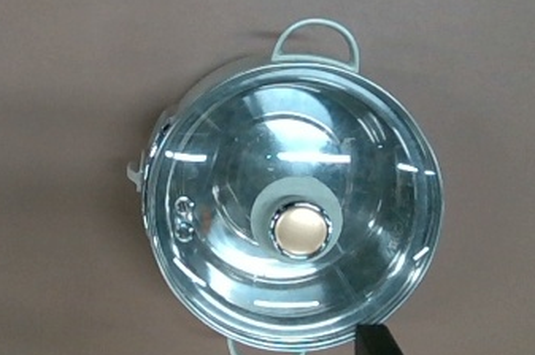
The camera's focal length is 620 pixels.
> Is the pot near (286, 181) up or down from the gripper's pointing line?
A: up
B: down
B
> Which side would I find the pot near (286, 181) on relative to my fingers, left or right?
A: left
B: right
B
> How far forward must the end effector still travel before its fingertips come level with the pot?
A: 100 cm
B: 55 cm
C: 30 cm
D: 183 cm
C
